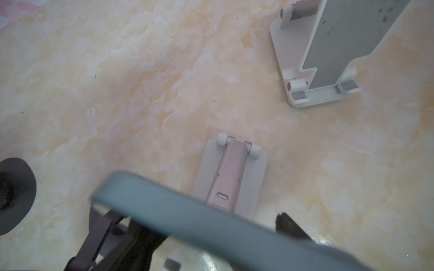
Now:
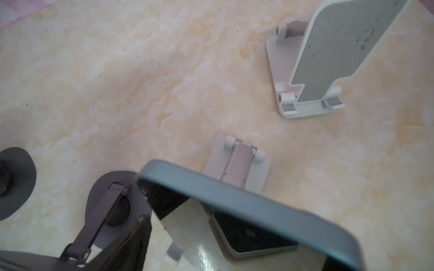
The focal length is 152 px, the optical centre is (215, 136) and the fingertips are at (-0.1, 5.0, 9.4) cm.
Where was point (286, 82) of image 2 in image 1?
[295, 68]
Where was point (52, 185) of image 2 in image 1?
[53, 194]
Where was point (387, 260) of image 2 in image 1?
[418, 256]
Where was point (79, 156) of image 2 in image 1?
[79, 163]
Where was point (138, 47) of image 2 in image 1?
[133, 43]
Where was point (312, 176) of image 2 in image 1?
[329, 168]
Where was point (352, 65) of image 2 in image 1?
[371, 42]
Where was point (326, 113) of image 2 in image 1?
[341, 99]
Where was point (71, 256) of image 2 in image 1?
[74, 270]
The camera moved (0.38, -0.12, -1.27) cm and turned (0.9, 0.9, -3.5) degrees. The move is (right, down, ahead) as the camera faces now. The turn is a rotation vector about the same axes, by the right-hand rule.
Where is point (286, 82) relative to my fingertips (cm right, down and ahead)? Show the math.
Match in image 1: (295, 68)
Lens distortion: small
Without the rotation = (295, 68) rotated by (-0.9, -0.9, 3.5) degrees = (295, 76)
Shift in x = 295 − 286 = 9 px, too small to triangulate
Estimated depth ≈ 18.7 cm
Right of the camera ≈ 8.7 cm
Down from the camera ≈ -6.2 cm
From the fingertips = (right, down, depth) − fingertips = (8.7, -6.2, 18.7) − (-0.1, 5.0, 9.4) = (8.8, -11.2, 9.3) cm
Would the fingertips close on that exact spot? no
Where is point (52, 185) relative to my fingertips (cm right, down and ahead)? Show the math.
Match in image 1: (53, 194)
Lens distortion: small
Without the rotation = (53, 194) rotated by (-0.9, -0.9, 3.5) degrees = (43, 187)
Shift in x = 43 − 52 = -9 px, too small to triangulate
Estimated depth ≈ 19.4 cm
Right of the camera ≈ -21.0 cm
Down from the camera ≈ 5.9 cm
From the fingertips = (right, down, depth) − fingertips = (-21.0, 5.9, 19.4) − (-0.1, 5.0, 9.4) = (-20.9, 0.9, 10.0) cm
Would the fingertips close on that exact spot? no
